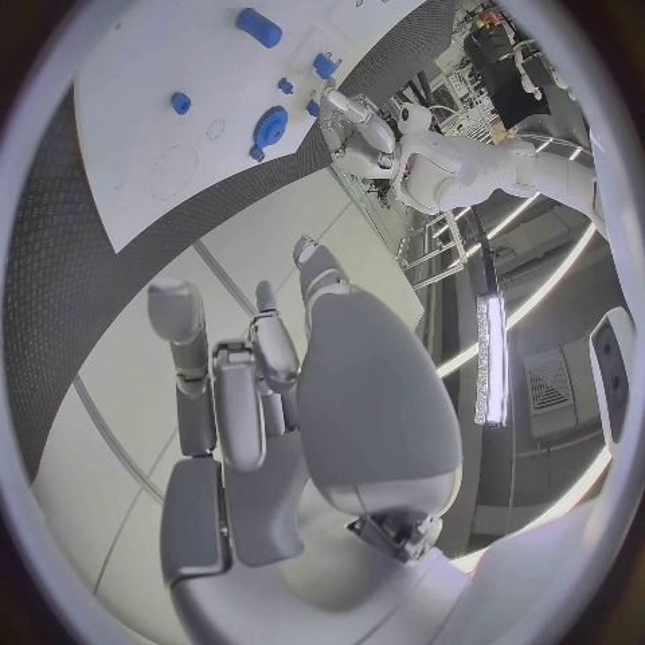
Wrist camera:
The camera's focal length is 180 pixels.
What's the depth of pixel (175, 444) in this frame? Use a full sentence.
Looking through the camera, pixel (175, 444) is about 887 mm away.
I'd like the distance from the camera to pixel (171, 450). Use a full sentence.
Relative to the camera, pixel (171, 450) sits at a depth of 864 mm.
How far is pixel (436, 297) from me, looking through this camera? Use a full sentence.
Measured from the camera, pixel (436, 297) is 2754 mm away.
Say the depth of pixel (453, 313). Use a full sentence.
In this image, the depth of pixel (453, 313) is roughly 2458 mm.
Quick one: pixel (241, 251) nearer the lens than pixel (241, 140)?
no
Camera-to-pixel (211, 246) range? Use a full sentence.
Pixel (211, 246) is at a depth of 786 mm.
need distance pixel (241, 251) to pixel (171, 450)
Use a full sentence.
Pixel (171, 450) lies at a distance from pixel (241, 251) of about 1136 mm.
